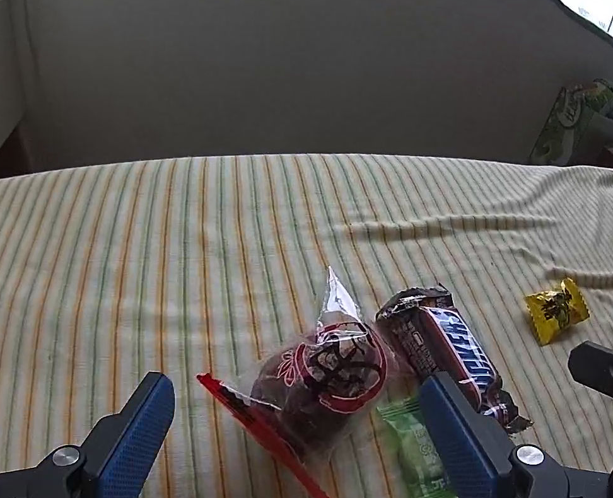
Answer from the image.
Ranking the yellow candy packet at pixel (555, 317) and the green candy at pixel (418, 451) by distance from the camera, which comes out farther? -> yellow candy packet
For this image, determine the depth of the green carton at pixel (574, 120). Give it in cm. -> 70.0
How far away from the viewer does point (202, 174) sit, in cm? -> 21.8
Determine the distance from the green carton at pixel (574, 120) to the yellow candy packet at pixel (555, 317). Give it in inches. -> 30.9
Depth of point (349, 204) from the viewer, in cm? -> 21.9
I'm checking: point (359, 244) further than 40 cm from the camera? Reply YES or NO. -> NO
